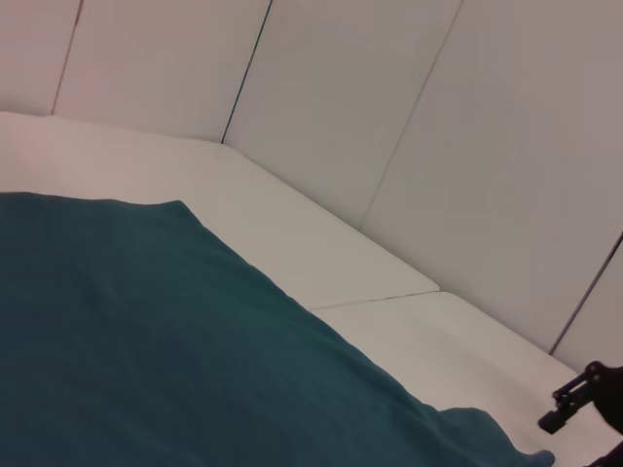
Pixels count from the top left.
The range from the camera to pixel (138, 418) is 40.4 centimetres.
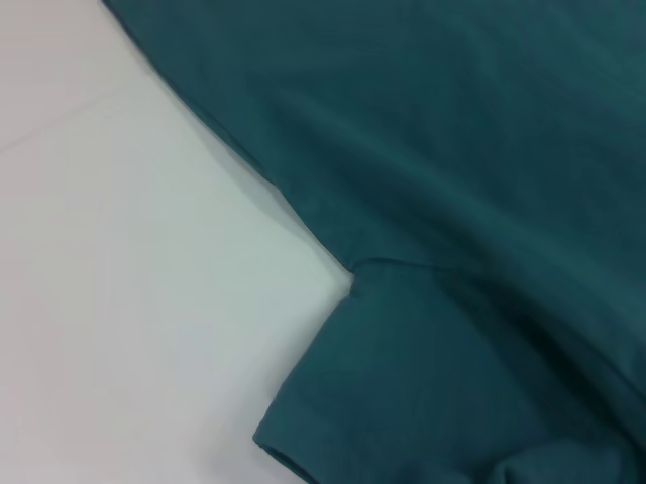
The range from the camera to pixel (202, 381) is 23.6 centimetres.
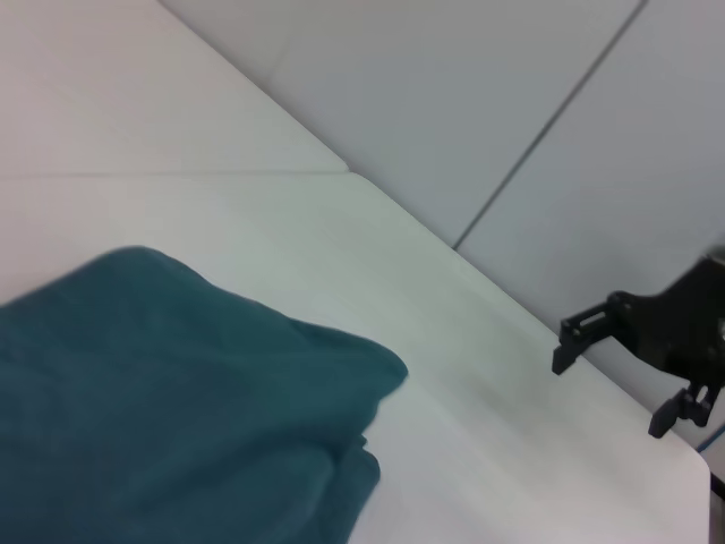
The range from the camera to pixel (100, 37) is 82.4 centimetres.
